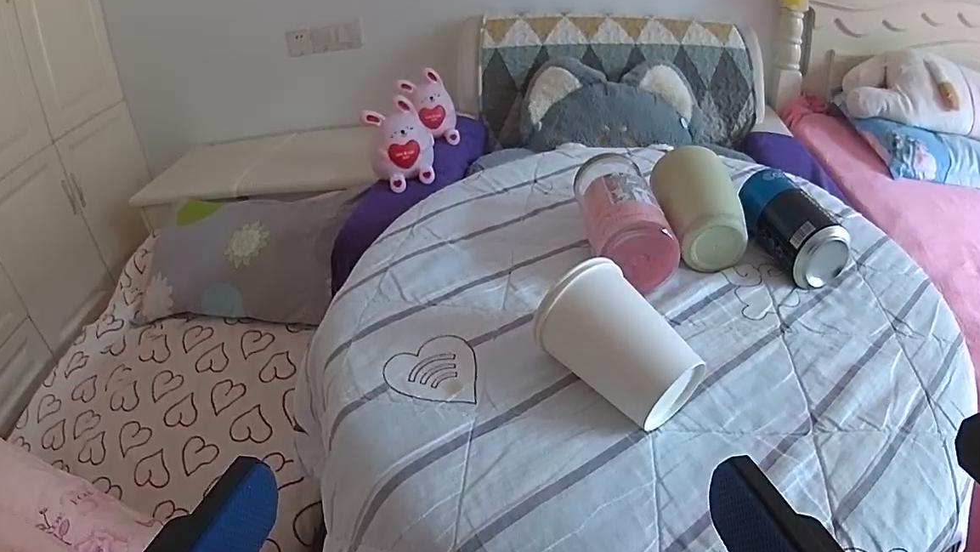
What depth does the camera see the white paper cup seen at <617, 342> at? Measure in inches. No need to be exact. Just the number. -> 12
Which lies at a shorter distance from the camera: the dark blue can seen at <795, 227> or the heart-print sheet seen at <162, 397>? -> dark blue can
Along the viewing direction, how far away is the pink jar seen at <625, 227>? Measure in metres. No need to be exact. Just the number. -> 0.37
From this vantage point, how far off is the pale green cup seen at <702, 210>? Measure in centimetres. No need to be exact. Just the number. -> 40
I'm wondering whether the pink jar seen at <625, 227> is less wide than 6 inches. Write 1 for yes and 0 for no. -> 1
